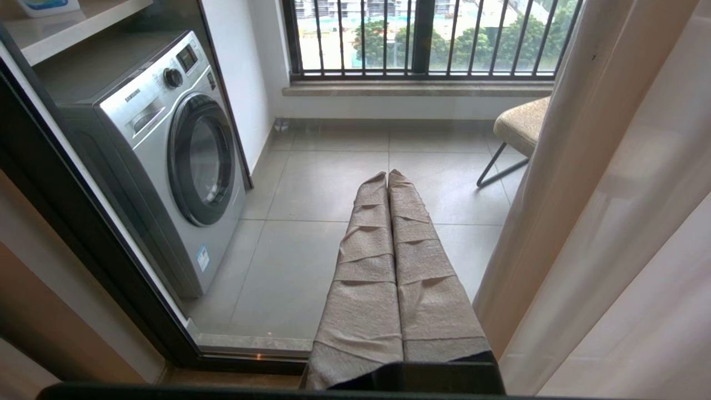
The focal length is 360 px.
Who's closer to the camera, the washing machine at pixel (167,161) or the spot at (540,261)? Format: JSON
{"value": "spot at (540,261)"}

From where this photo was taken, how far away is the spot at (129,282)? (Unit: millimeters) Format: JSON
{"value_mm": 859}

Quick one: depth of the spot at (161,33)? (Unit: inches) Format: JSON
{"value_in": 43.3}

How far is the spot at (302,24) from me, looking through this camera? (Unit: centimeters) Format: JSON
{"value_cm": 181.1}

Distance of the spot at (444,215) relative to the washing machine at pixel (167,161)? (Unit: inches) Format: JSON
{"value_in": 42.6}

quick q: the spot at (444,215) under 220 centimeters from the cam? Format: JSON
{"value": true}

